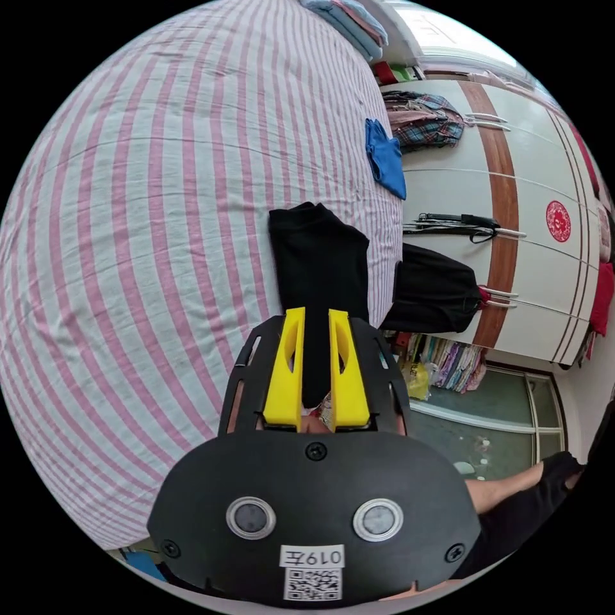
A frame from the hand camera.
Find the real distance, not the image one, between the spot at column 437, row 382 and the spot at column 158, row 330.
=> 229.5 cm
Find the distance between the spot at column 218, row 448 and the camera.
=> 4.4 cm
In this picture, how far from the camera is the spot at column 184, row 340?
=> 15.7 cm
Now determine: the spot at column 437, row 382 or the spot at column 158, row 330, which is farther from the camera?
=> The spot at column 437, row 382
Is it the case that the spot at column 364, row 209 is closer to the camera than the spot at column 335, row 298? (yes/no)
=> No
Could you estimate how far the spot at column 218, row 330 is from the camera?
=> 18.9 cm
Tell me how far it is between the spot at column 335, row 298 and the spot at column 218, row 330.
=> 21.7 cm
